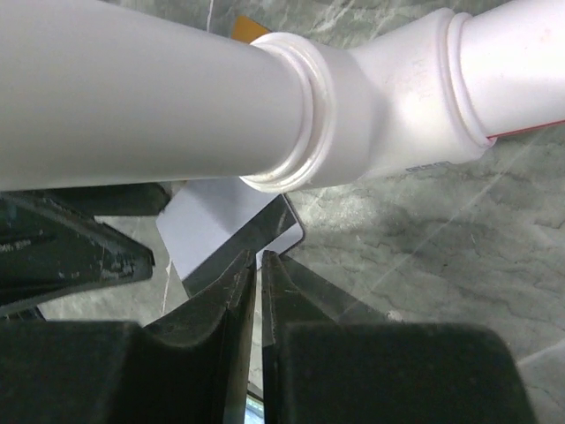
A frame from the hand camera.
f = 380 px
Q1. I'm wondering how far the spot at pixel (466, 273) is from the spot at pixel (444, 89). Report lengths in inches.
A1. 2.2

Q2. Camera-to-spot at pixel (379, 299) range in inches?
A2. 4.9

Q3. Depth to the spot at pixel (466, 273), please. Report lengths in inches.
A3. 4.2

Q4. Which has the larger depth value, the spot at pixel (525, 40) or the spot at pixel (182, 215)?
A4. spot at pixel (182, 215)

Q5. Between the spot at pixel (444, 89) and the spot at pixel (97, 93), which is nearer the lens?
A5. spot at pixel (97, 93)

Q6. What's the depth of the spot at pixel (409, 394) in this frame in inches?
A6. 1.2

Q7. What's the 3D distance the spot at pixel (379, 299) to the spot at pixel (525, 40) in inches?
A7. 3.3

